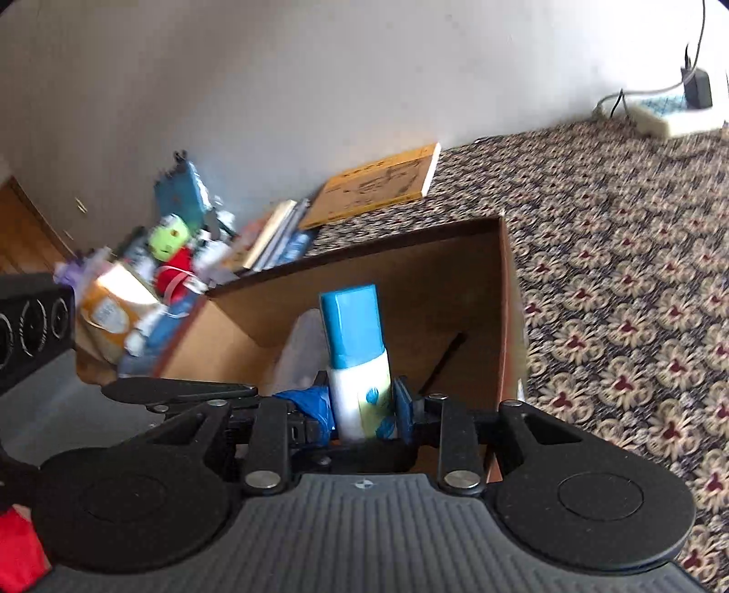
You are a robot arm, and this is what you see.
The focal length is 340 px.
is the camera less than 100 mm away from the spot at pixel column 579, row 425 no
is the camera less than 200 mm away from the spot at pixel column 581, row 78 no
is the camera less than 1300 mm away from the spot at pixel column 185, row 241 yes
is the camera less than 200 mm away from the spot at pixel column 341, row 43 no
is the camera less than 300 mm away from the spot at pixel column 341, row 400 yes
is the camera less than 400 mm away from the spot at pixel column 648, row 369 yes
